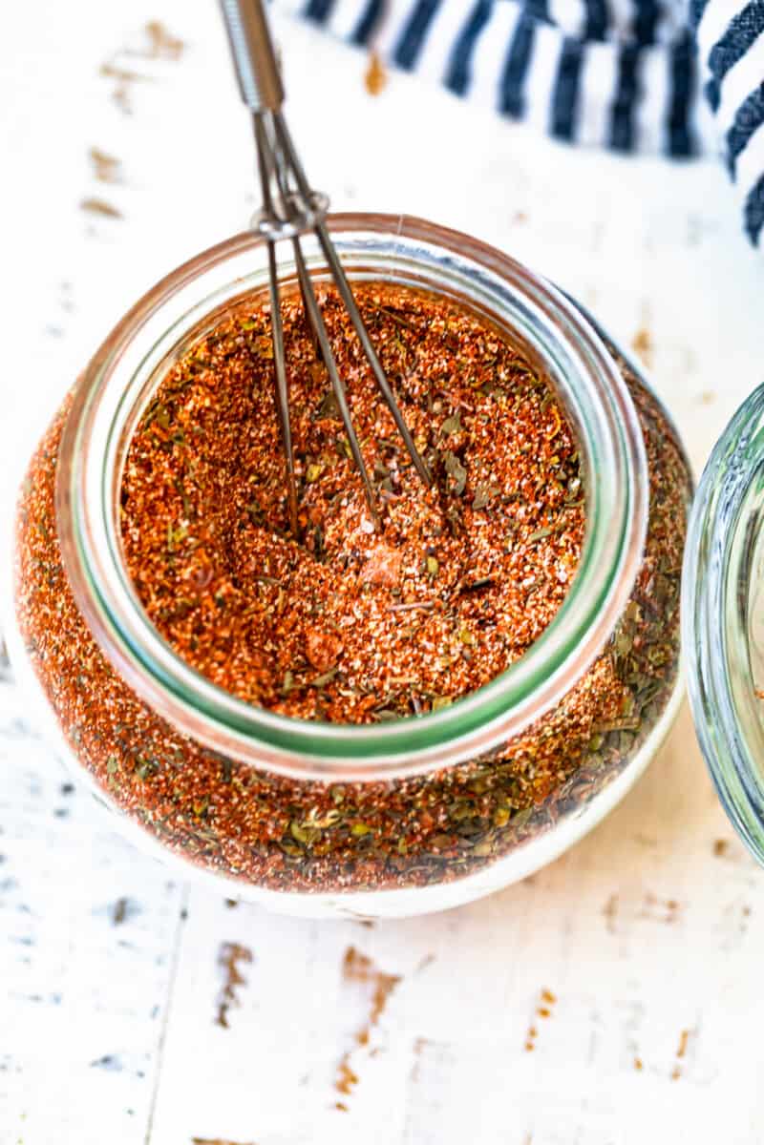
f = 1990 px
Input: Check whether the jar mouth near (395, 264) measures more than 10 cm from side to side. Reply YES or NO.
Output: NO.
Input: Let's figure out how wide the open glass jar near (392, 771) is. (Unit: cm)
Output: 8.6 cm.
